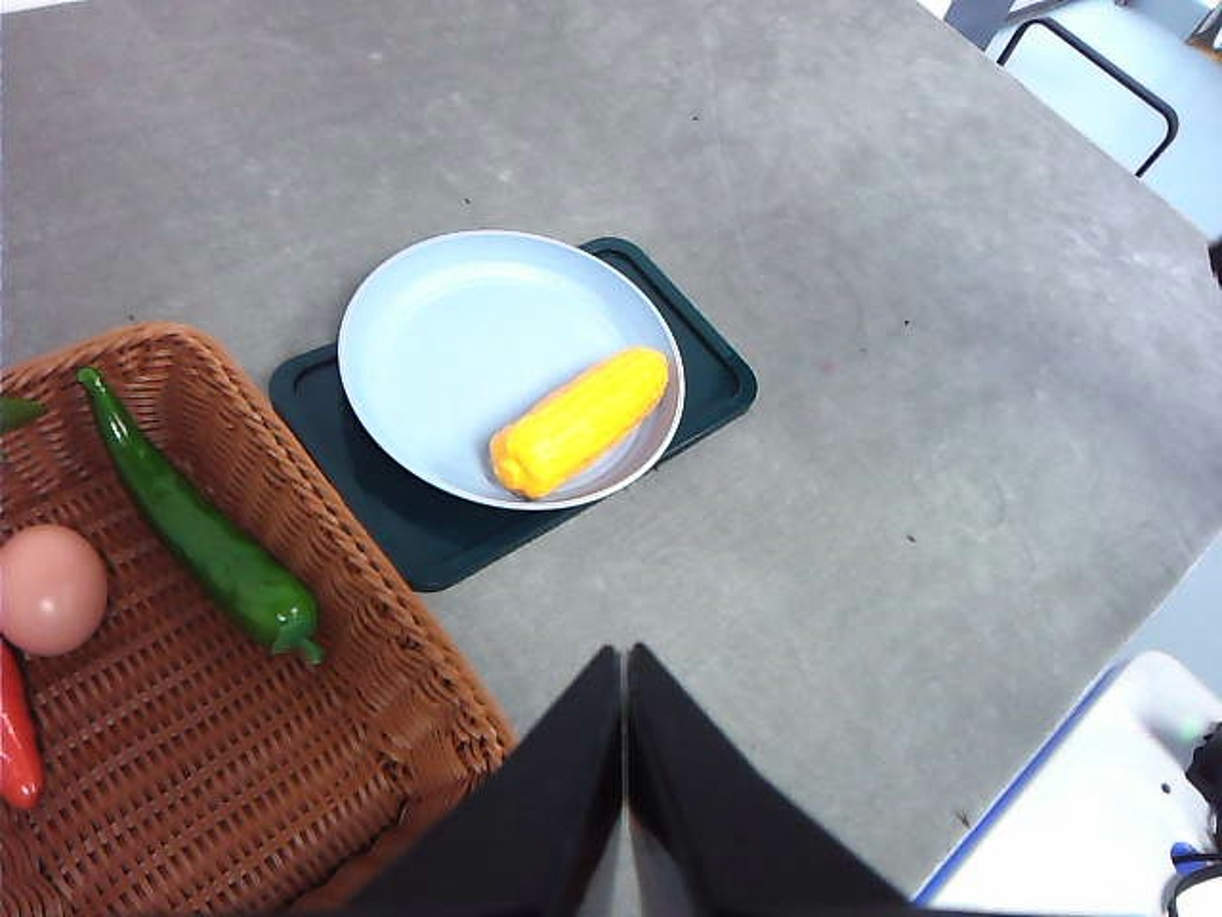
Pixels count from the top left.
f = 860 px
> Depth estimate for the green pepper, please. Give it in cm. Number only.
40.5
> Please compute the straight-line distance between the green pepper at (193, 526) and the basket at (174, 767). Give it in cm. Number only.
10.6
> Depth estimate for the corn, please. Give it in cm. Number only.
50.4
